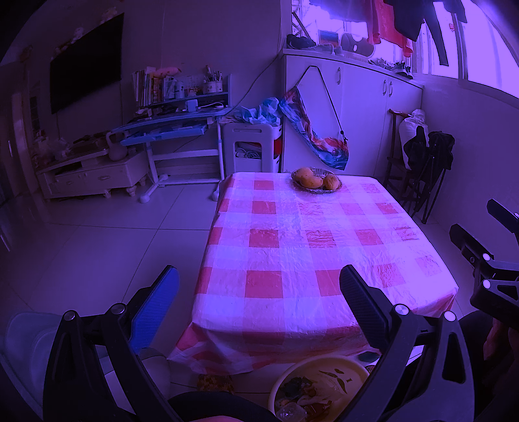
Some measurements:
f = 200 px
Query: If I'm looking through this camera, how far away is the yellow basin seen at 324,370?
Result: about 366 millimetres
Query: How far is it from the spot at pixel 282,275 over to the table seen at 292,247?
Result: about 71 millimetres
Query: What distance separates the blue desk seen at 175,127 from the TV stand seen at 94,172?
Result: about 923 millimetres
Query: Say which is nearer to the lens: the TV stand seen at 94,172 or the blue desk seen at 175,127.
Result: the blue desk
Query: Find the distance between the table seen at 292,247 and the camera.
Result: about 364 millimetres
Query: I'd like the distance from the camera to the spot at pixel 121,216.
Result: about 1180 millimetres
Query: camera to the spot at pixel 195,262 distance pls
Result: about 889 millimetres
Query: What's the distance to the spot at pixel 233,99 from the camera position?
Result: about 1364 millimetres
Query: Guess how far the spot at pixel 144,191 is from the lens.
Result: about 1444 millimetres
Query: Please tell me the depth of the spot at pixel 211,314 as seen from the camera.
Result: about 244 millimetres
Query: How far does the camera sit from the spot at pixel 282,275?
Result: about 307 millimetres
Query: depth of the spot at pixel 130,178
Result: about 1303 millimetres
